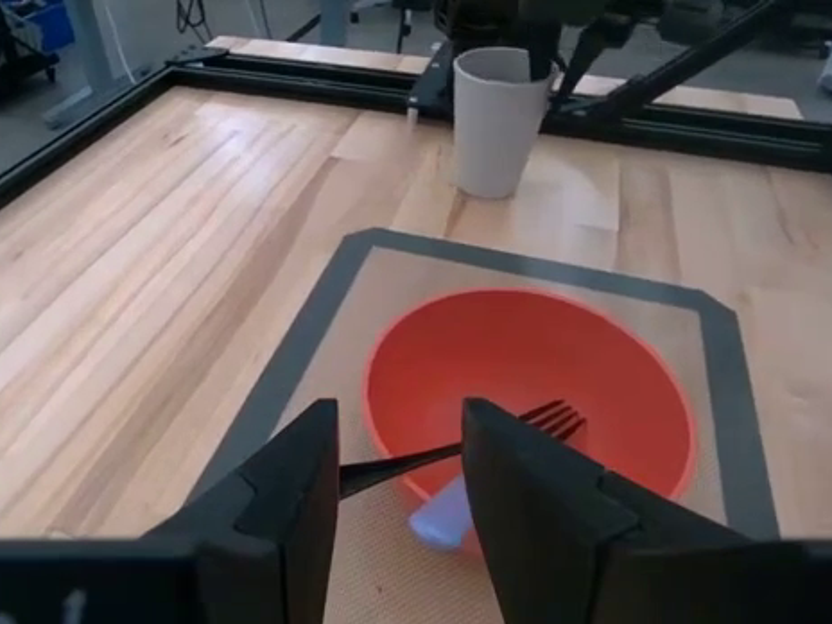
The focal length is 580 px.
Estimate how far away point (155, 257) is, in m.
0.468
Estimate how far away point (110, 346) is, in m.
0.395
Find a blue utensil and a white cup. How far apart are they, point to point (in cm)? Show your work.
Blue utensil: pixel (442, 520), depth ≈ 19.9 cm
White cup: pixel (494, 124), depth ≈ 46.9 cm
Gap in the image plane ≈ 24.6 cm
Depth gap = 46.9 - 19.9 = 27.0 cm
Straight-line distance = sqrt(gap in the image plane^2 + depth gap^2) = sqrt(24.6^2 + 27.0^2) = 36.5 cm
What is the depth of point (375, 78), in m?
0.696
